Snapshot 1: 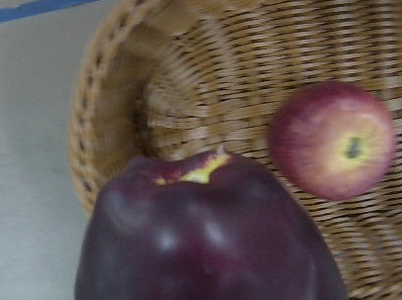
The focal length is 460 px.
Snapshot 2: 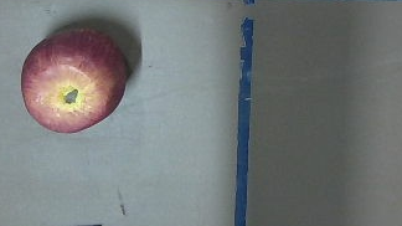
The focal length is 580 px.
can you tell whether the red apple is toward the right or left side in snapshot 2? left
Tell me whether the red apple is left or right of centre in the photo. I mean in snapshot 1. right
